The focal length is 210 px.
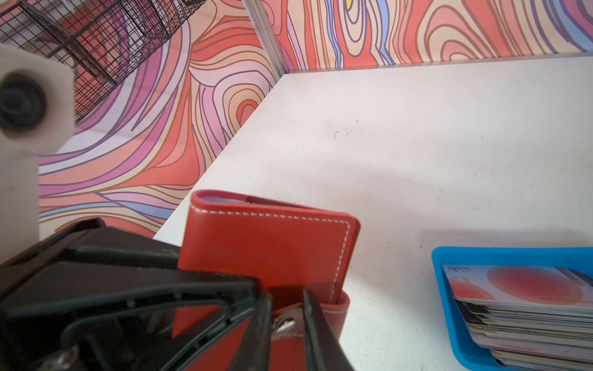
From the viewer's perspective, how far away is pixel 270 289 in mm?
94

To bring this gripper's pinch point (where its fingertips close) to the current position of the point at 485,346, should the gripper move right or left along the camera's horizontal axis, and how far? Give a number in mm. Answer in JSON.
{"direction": "right", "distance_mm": 166}

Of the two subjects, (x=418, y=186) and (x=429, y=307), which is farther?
(x=418, y=186)

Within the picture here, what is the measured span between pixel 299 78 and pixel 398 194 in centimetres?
46.8

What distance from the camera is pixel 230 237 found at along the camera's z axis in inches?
3.33

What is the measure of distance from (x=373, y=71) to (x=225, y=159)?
1.388 ft

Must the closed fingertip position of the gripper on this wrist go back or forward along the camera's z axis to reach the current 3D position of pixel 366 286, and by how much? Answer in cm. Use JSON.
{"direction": "forward", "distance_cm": 16.7}

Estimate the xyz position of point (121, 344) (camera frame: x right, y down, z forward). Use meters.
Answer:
(-0.069, 0.064, 0.088)

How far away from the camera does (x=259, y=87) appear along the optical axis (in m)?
0.69

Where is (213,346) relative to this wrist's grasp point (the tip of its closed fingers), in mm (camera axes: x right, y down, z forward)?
(-32, 19, 2)

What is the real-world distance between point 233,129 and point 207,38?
22.9 cm

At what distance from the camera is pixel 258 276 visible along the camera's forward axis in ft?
0.30

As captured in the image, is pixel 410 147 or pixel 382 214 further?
pixel 410 147

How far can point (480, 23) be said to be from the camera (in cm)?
36.9

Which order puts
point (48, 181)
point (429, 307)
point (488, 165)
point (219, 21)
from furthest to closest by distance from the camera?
point (219, 21)
point (48, 181)
point (488, 165)
point (429, 307)

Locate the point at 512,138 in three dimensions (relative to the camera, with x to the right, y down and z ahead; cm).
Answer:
(31.2, -5.8, 28.3)

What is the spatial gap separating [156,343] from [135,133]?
51.6cm

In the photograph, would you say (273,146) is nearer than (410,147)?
No

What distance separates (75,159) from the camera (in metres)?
0.42

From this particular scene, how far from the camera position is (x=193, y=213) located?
7.9 cm

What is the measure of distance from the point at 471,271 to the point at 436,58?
1.410 feet

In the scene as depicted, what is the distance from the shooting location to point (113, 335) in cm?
8.5

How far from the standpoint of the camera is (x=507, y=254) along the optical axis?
0.20m

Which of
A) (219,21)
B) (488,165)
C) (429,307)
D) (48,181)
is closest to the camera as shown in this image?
(429,307)

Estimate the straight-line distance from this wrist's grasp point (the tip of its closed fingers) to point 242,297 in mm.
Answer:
18

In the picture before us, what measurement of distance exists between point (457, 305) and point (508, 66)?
1.288 feet

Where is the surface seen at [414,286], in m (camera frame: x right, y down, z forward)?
(0.151, 0.111, 0.241)
